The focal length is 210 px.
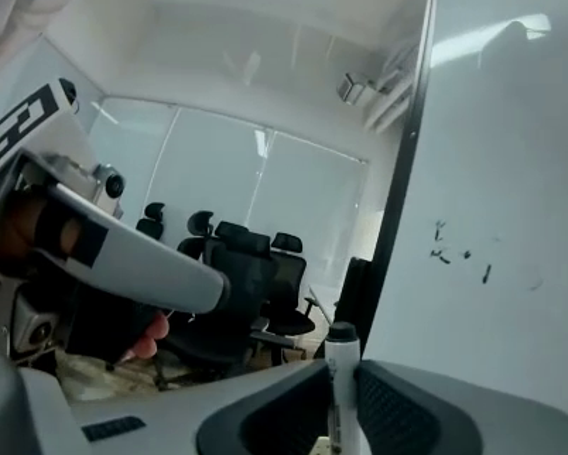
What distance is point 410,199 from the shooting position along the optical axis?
14.5 cm

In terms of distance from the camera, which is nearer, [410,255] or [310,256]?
[410,255]

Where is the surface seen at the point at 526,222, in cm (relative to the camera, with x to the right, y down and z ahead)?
(10.8, -0.7, 5.8)

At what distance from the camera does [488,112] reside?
9.0cm

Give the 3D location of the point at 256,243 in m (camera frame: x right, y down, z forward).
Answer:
(-0.211, 0.121, 1.657)

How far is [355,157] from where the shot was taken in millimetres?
2381

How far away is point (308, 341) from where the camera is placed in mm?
2256

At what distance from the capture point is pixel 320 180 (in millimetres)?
2375

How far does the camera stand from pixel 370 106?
7.485ft

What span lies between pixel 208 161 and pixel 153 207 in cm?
73.2

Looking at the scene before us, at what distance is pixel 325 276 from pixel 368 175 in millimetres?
1288

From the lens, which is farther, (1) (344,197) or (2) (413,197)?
(1) (344,197)

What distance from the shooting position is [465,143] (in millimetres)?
105

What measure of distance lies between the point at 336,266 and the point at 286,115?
72.10 inches

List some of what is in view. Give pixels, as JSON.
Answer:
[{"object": "white marker", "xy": [345, 428]}]

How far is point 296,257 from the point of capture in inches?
88.29

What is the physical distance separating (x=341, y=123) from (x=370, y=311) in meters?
2.66

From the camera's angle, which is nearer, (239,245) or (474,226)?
(474,226)
